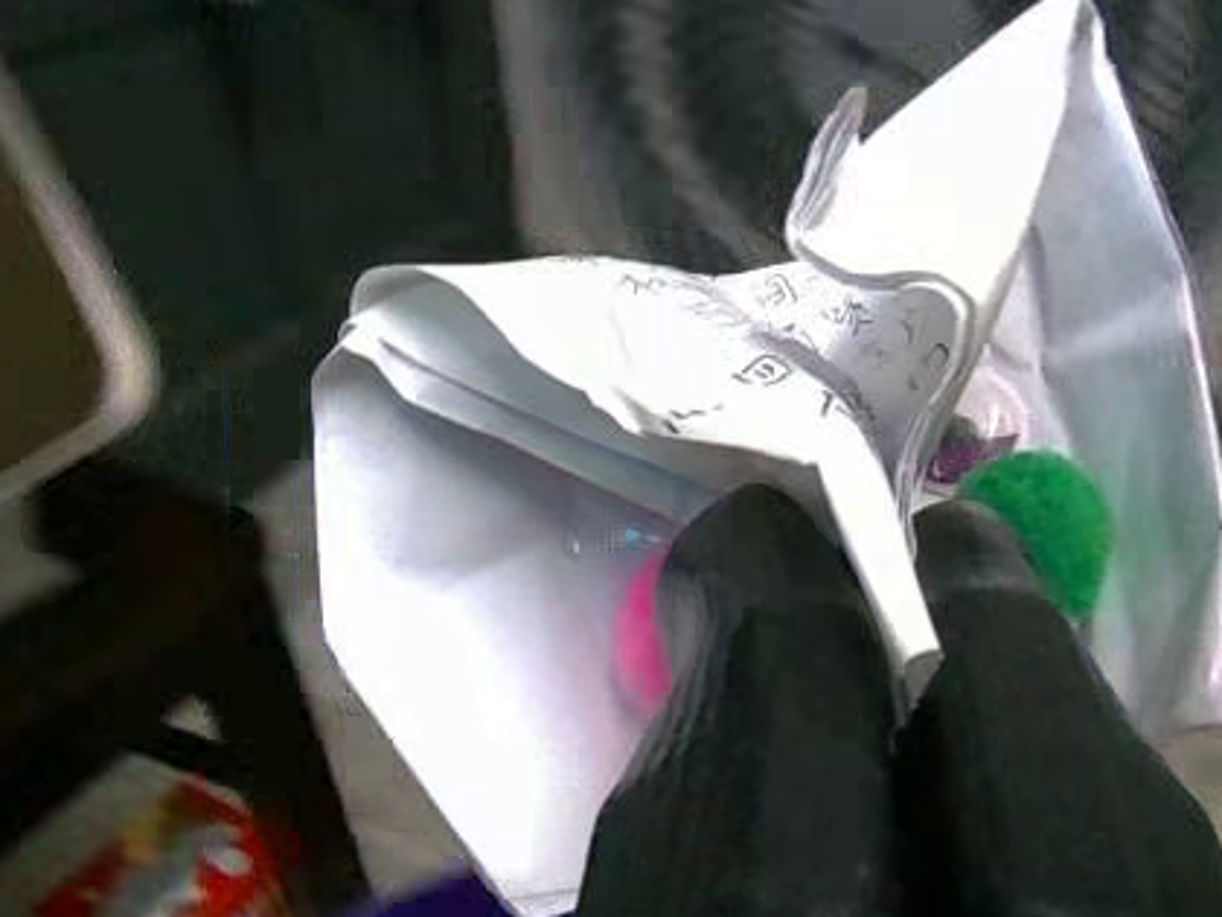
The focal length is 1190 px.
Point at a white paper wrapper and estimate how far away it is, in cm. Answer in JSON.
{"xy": [522, 420], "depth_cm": 10.3}
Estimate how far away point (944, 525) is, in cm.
9.1
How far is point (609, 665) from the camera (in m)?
0.11
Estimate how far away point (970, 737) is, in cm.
6.4
